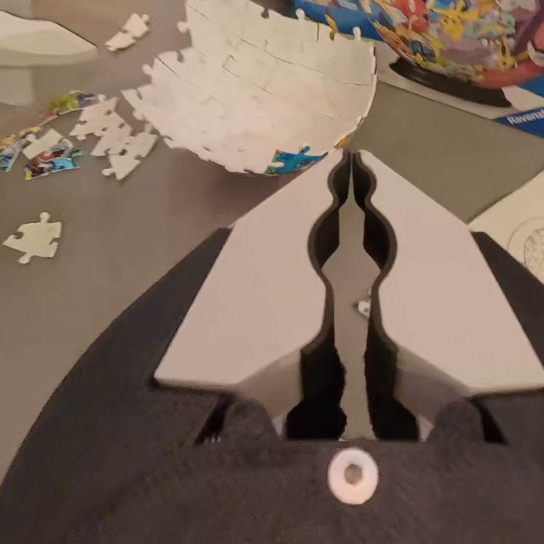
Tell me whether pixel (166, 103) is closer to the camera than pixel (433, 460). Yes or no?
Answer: no
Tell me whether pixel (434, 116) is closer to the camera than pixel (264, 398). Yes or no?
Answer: no
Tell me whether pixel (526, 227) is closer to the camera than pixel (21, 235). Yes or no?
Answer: yes
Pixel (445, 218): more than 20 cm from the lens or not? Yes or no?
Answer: no
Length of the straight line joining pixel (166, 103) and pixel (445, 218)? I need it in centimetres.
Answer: 21.1 cm
